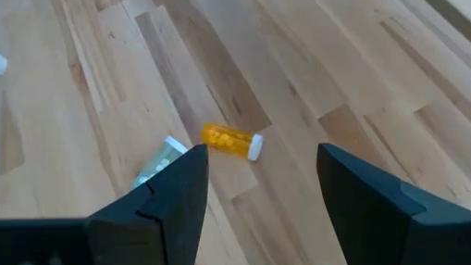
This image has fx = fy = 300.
Measured sideways from the fingers, the position of the orange white-capped bottle located at column 229, row 140 is 2 centimeters to the left.
Distance from the fingertips to the white cap located at column 254, row 150: 20 centimeters.
Along the gripper's pointing direction, the orange white-capped bottle located at column 229, row 140 lies ahead of the fingertips by 19 centimeters.
